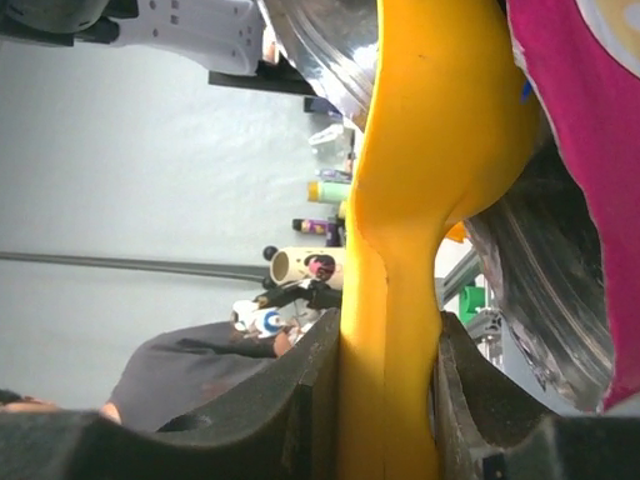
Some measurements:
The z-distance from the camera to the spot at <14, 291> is 10.0ft.
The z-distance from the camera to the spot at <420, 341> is 0.4ft.
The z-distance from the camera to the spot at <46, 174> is 10.5ft.
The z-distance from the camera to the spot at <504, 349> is 2.5ft.
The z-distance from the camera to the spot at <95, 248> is 10.0ft.
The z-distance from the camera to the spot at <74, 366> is 9.5ft.
